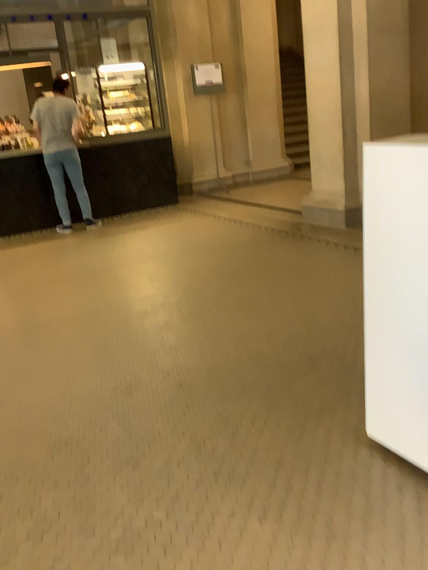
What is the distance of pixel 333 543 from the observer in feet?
6.27

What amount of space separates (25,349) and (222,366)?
1.32 metres

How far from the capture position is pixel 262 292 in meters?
4.30

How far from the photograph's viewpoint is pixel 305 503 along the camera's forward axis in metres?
2.11

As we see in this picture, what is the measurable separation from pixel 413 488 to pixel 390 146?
1.16 metres

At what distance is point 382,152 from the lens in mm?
1845

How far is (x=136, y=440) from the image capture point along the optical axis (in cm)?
261

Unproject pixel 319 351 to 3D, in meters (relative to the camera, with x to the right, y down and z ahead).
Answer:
(0.57, 0.36, 3.28)

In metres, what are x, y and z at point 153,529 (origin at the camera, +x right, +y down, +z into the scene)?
(-0.20, 0.82, 2.07)

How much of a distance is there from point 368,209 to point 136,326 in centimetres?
226

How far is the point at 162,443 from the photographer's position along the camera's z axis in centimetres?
257

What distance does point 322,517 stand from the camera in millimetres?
2029

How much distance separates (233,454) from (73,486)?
626mm

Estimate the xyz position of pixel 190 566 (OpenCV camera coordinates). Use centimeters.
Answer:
(-7, 87, 189)

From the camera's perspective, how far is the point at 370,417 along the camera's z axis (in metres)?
2.32

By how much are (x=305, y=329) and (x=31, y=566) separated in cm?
208

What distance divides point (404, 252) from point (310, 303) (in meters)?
2.13

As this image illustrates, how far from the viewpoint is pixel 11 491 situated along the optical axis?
2.37 m
